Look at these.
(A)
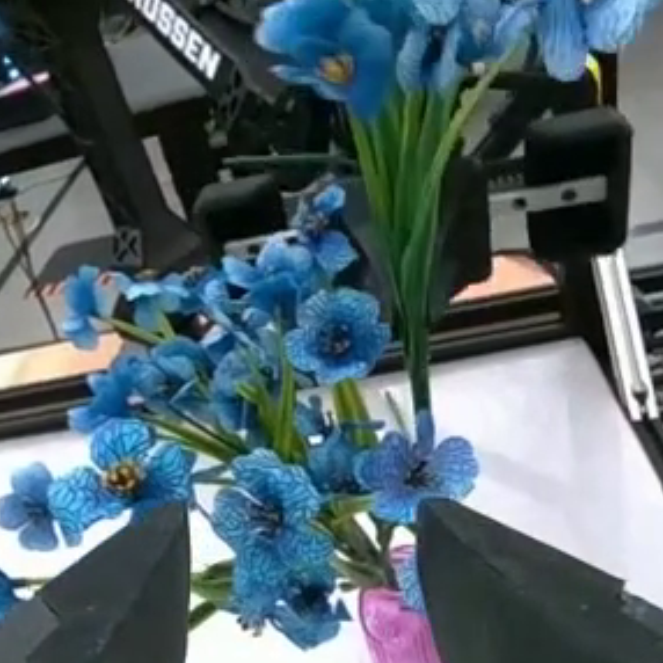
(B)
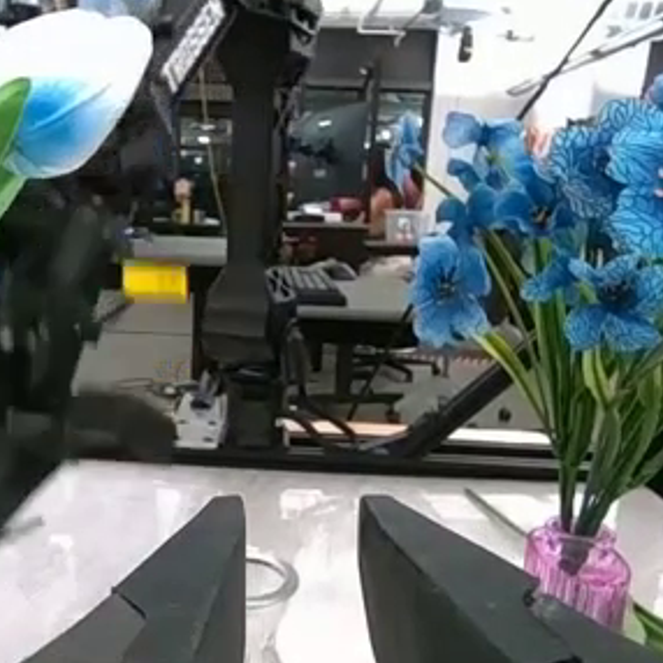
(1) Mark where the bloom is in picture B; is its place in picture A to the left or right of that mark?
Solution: left
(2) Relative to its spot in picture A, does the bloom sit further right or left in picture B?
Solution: right
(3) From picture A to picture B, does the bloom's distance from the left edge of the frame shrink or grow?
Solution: grow
